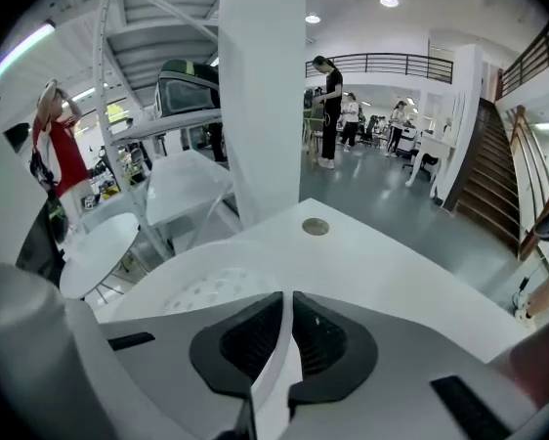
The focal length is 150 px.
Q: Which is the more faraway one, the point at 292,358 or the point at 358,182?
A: point at 358,182
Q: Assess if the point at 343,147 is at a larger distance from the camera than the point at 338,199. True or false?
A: true
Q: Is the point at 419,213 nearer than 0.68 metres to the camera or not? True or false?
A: false
